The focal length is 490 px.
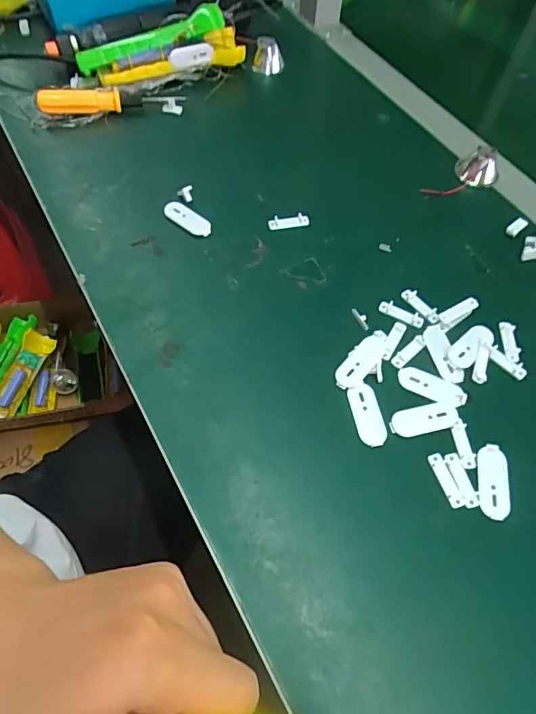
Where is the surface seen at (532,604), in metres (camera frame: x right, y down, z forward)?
(0.159, 0.148, 0.293)

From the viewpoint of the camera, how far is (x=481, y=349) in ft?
1.24

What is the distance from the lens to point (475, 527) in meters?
0.32

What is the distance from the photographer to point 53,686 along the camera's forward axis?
15.8 cm

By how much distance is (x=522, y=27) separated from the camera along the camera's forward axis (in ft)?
2.85

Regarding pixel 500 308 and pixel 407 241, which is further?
pixel 407 241

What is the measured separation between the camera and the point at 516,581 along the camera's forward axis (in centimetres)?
29.8

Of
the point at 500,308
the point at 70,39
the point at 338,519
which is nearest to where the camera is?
the point at 338,519

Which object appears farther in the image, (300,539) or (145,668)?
(300,539)

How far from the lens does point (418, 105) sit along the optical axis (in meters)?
0.68

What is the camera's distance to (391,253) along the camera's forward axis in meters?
0.44

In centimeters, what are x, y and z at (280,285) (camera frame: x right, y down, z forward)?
(1.1, -6.1, 41.4)

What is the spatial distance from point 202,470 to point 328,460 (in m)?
0.09

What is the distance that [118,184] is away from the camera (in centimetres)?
47.4

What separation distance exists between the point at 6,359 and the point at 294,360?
0.67 meters

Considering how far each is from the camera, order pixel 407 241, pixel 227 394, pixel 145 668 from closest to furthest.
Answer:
pixel 145 668
pixel 227 394
pixel 407 241

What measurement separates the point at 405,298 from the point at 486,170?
18.9cm

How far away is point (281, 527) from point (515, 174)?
420mm

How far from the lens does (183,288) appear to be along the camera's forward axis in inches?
15.96

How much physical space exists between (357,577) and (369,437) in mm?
91

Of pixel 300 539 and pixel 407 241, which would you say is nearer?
pixel 300 539

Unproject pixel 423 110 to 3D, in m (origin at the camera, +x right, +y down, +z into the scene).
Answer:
(0.219, -0.347, 0.687)

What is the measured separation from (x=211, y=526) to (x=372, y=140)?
41.1cm
